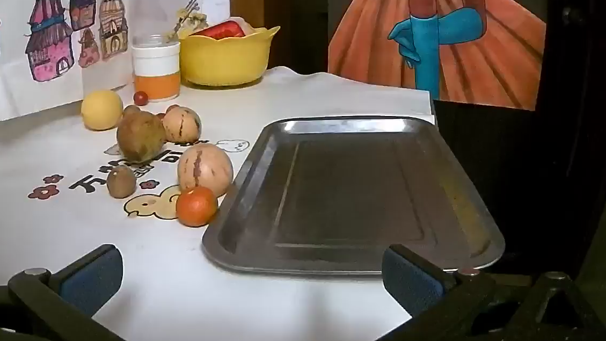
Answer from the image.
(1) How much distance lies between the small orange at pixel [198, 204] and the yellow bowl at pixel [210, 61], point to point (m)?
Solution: 0.438
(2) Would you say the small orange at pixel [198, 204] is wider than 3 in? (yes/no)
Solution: No.
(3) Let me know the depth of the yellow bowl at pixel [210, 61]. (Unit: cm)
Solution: 68.9
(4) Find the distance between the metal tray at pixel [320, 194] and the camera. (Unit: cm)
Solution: 34.7
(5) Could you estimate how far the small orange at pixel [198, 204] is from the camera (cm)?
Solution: 30.0
